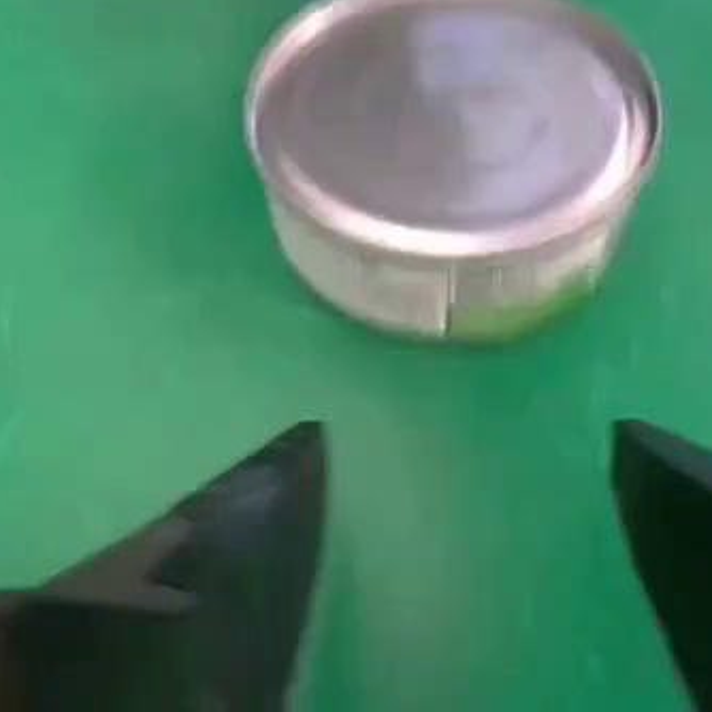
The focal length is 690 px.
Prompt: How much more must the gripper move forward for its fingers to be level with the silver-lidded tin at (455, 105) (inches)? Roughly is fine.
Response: 2 inches

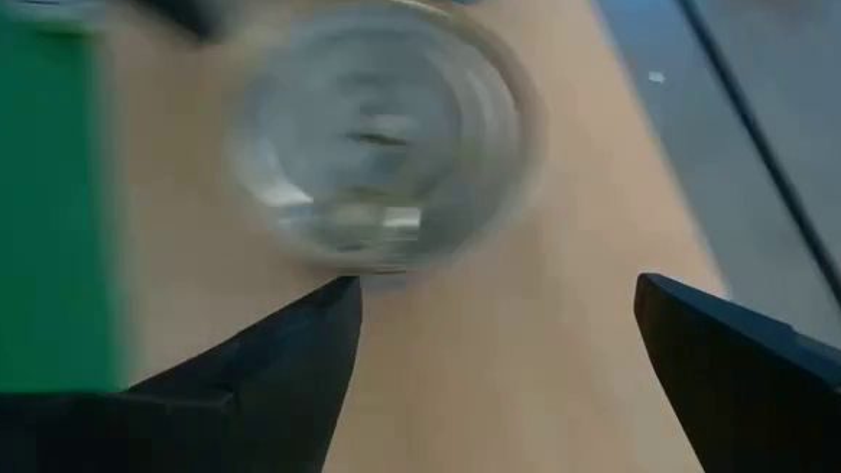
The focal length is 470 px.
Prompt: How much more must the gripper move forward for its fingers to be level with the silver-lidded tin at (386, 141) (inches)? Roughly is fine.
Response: 3 inches

